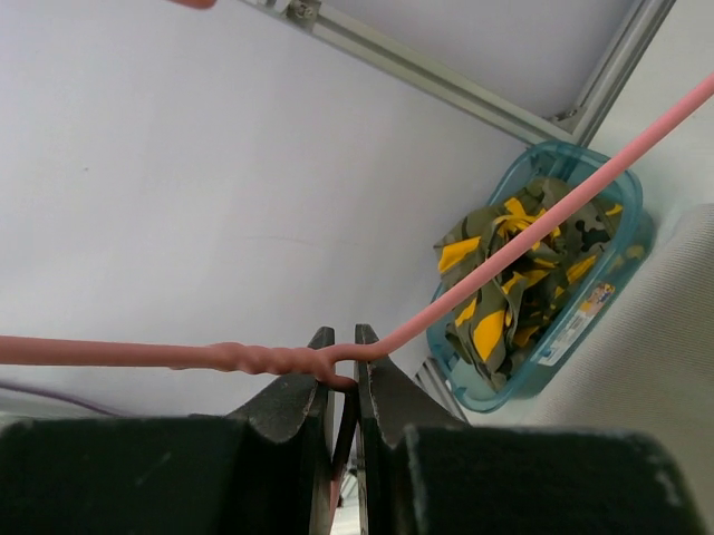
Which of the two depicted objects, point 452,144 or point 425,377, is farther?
point 425,377

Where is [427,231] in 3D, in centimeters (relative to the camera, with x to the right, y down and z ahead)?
(11.7, -6.6, 72.0)

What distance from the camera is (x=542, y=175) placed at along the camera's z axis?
64.6cm

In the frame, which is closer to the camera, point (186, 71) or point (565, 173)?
point (186, 71)

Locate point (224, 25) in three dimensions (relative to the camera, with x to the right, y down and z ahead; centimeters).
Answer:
(-16.2, -30.2, 53.1)

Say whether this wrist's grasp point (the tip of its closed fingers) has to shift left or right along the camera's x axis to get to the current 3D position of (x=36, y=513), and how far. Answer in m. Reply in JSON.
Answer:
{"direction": "left", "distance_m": 0.018}

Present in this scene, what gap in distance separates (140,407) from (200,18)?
63.0 cm

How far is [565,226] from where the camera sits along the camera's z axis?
555 mm

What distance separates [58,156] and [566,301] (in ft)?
2.205

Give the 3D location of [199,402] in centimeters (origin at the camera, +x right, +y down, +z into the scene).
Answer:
(-28.5, 23.8, 78.7)

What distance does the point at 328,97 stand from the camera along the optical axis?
59.2 cm

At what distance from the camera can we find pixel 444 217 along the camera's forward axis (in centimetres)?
71.4

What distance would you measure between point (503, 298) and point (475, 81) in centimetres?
29.7

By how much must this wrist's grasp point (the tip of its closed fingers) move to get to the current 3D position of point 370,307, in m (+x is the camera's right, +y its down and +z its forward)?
(0.028, 0.043, 0.618)

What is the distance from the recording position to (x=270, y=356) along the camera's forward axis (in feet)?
0.337

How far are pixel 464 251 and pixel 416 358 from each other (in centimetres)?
28.0

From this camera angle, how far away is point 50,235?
1.975 ft

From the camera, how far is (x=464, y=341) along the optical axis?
619 millimetres

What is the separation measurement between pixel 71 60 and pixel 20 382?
1.675ft

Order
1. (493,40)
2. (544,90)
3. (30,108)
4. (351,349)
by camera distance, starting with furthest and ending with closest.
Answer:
(544,90), (493,40), (30,108), (351,349)

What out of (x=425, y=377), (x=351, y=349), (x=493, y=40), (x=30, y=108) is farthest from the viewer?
(x=425, y=377)

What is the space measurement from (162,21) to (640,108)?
2.038ft

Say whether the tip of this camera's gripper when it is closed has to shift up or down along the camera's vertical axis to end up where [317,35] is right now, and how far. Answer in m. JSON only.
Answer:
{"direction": "up", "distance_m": 0.310}

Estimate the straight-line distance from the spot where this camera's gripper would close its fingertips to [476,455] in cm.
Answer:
11.8

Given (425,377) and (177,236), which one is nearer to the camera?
(177,236)

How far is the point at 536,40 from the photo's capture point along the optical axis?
0.626 metres

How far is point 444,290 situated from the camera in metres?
0.717
